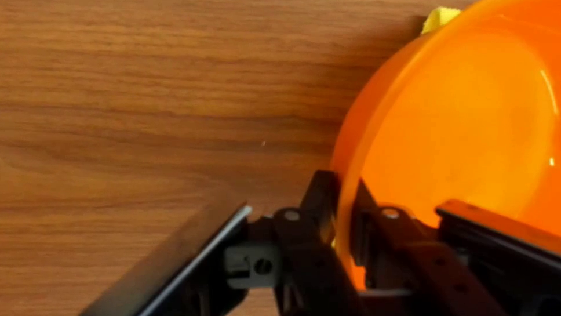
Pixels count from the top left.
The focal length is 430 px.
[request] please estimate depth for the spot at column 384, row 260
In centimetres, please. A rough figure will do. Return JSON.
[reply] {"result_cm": 12}
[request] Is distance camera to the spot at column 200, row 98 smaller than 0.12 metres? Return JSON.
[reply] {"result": false}
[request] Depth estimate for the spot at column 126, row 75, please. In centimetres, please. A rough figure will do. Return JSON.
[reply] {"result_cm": 20}
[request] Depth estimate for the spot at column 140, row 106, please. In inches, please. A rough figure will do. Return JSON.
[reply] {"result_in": 8}
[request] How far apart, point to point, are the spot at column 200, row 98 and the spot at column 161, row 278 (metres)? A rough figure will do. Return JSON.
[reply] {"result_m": 0.12}
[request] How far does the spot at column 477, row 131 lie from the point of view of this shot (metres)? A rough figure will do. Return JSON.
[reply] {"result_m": 0.22}
